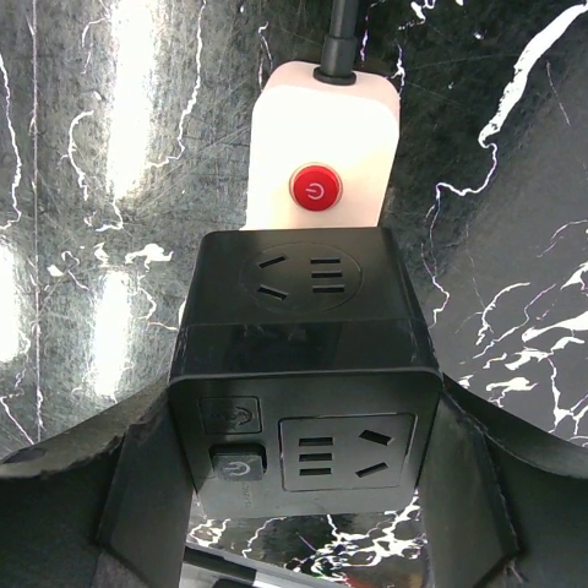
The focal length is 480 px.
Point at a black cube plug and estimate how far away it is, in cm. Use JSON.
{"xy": [308, 380], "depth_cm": 9.8}
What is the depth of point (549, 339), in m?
0.223
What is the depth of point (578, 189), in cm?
17.7
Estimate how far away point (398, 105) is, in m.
0.153
